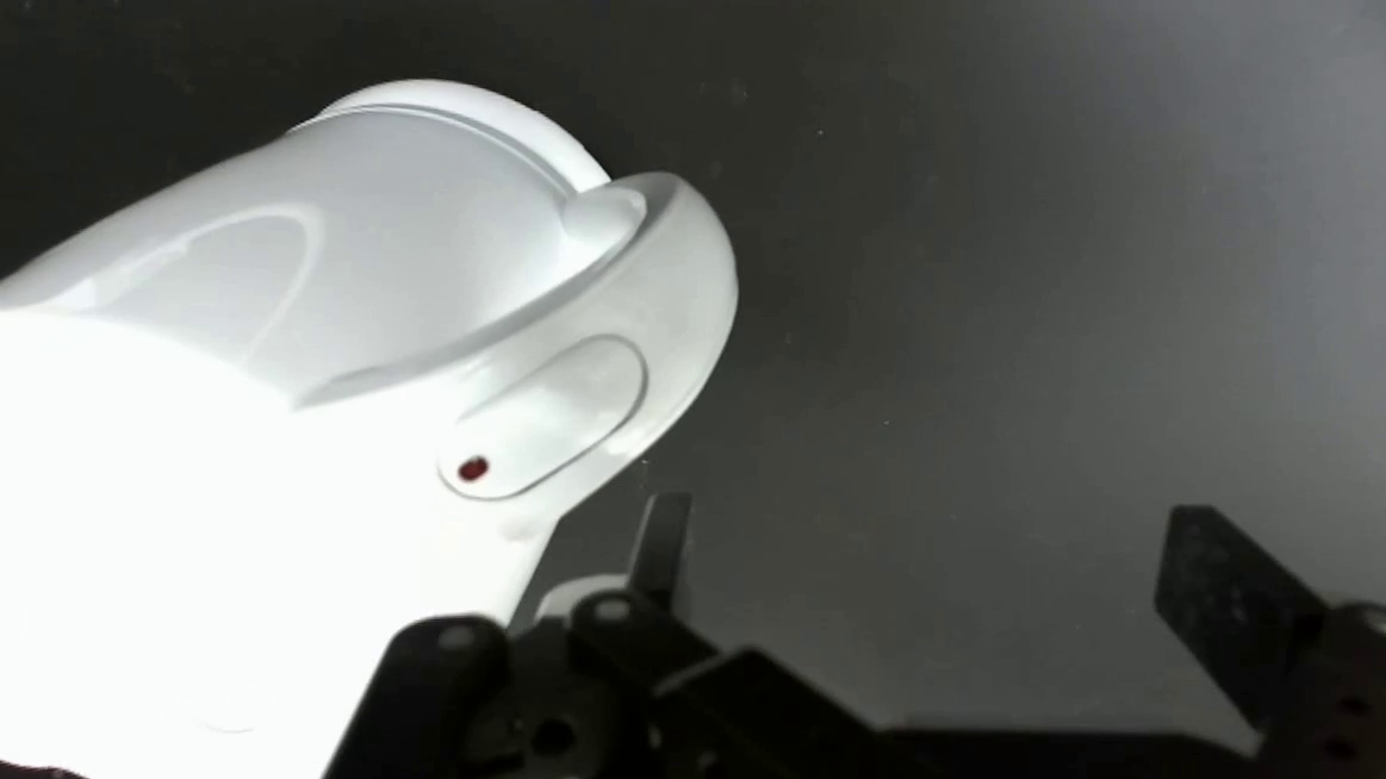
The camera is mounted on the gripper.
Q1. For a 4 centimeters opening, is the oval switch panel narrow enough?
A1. Yes

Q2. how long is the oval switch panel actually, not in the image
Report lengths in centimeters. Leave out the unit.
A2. 4.0

